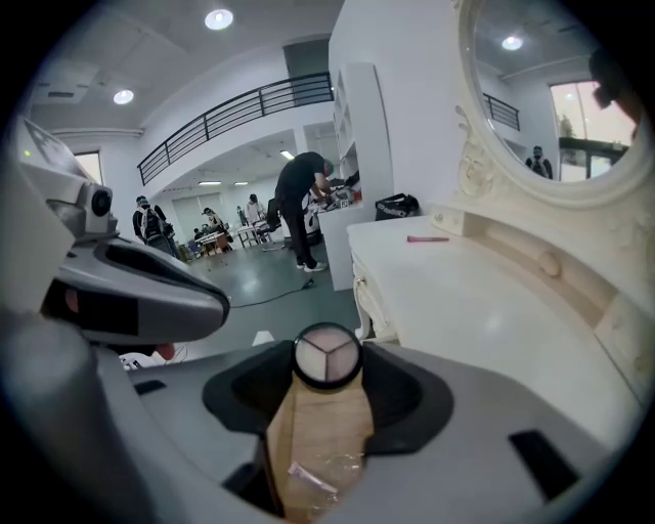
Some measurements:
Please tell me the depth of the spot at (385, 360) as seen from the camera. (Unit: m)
Close to 0.07m.
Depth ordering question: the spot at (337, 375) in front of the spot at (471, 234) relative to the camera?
Yes.
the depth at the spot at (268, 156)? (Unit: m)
Maybe 3.68m.
